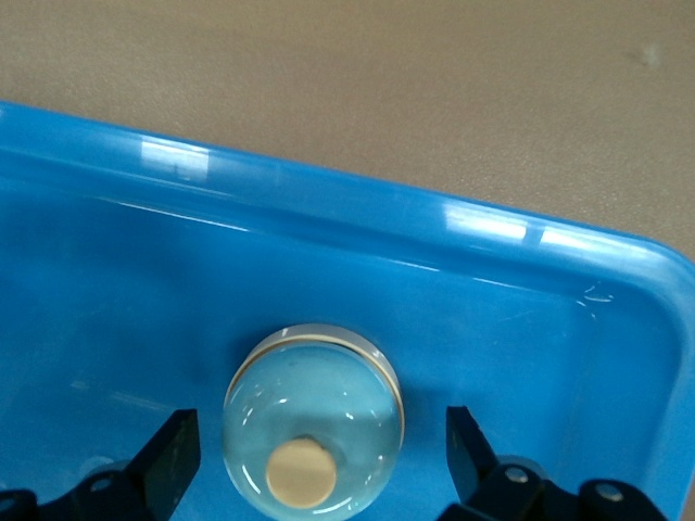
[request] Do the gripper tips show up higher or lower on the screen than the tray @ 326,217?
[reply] lower
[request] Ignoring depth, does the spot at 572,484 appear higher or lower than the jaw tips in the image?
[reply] lower
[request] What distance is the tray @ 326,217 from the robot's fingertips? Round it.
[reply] 0.08 m
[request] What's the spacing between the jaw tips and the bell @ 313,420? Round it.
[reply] 0.04 m
